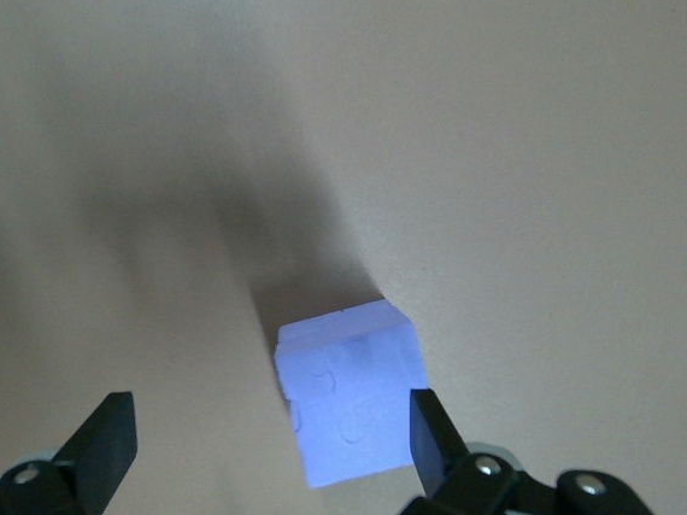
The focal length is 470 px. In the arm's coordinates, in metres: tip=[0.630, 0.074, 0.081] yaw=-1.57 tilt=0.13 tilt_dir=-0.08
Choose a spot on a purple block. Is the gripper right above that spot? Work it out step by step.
Purple block: pixel (347, 364)
Going straight down, the gripper lands at: (276, 373)
Error right in the image ≈ 0.029 m
Error up in the image ≈ 0.003 m
Image right, in the arm's axes = (cos(yaw), sin(yaw)) = (cos(-1.57), sin(-1.57)) = (0.001, -1.000)
Image up, in the arm's axes = (-sin(yaw), cos(yaw)) = (1.000, 0.001)
Move = error right * image right + error up * image up = 0.029 * (0.001, -1.000) + 0.003 * (1.000, 0.001) = (0.003, -0.029) m
New position = tip + move = (0.630, 0.074) + (0.003, -0.029) = (0.633, 0.045) m
Length of the move = sqrt(0.003^2 + (-0.029)^2) = 0.029 m
Lined up (within 0.02 m)? 0.029 >= 0.02, so no
